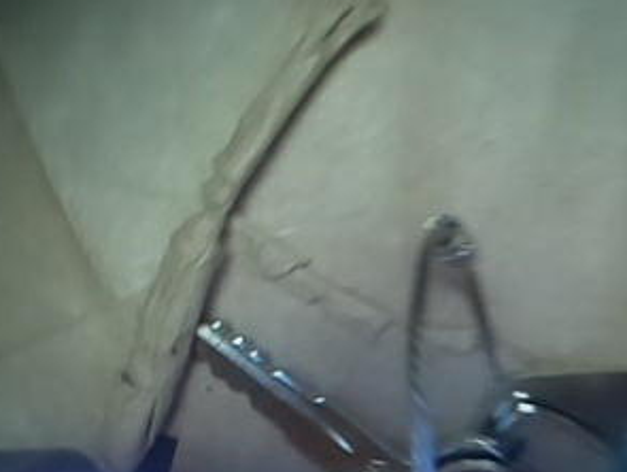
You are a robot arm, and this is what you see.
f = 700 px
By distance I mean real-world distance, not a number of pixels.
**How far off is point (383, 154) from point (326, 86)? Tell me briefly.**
distance from point (326, 86) to point (383, 154) is roughly 1.3 cm

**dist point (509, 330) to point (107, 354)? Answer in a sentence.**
The real-world distance between point (509, 330) and point (107, 354) is approximately 5.7 cm.

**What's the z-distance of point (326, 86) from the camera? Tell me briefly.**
The z-distance from the camera to point (326, 86) is 10.1 cm.

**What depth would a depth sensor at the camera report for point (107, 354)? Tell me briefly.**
The picture puts point (107, 354) at a depth of 9.9 cm.

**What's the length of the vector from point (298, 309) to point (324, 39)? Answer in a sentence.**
Taking depth into account, point (298, 309) and point (324, 39) are 3.8 cm apart.

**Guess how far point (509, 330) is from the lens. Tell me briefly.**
The camera's distance to point (509, 330) comes out to 10.0 cm.

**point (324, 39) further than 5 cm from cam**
yes

